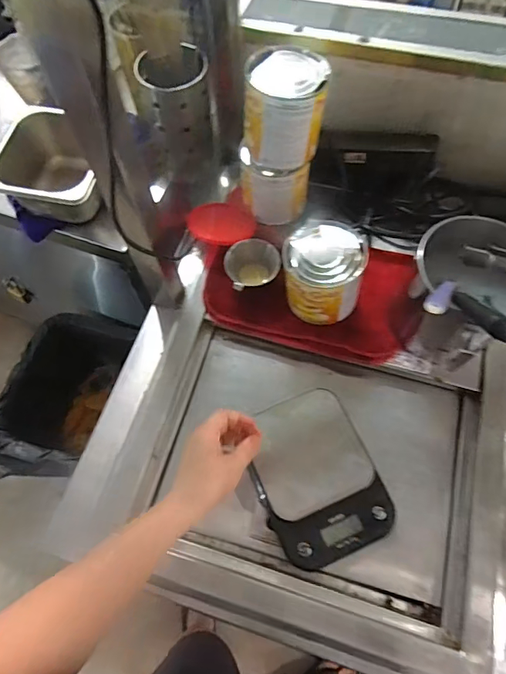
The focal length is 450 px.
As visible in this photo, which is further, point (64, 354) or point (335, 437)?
point (64, 354)

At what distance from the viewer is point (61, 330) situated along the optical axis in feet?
3.480

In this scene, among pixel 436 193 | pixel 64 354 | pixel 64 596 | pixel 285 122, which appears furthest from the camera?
pixel 64 354

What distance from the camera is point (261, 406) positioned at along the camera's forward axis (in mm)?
610

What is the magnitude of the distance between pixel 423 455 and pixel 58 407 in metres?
0.861

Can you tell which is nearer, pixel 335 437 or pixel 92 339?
pixel 335 437

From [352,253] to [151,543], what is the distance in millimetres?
386

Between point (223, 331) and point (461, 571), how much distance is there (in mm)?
428

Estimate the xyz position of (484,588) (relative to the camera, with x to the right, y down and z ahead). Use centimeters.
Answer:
(25.6, 27.9, 49.6)

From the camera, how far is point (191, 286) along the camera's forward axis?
673mm

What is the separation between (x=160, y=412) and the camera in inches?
23.67

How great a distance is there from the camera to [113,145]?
39.8 centimetres

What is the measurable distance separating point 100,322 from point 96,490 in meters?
0.652

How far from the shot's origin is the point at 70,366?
1.095 metres

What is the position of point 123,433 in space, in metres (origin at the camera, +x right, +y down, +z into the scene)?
(-0.170, 0.127, 0.584)

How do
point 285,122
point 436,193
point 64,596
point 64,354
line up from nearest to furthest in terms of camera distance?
point 64,596 → point 285,122 → point 436,193 → point 64,354

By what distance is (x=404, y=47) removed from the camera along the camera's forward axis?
2.013ft

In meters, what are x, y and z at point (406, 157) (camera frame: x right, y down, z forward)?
(0.236, -0.276, 0.686)

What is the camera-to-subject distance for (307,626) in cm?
51.6

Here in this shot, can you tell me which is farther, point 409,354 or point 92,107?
point 409,354

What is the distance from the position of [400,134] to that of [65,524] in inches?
27.61

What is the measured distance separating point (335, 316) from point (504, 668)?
42.9 centimetres

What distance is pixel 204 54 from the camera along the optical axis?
625 millimetres
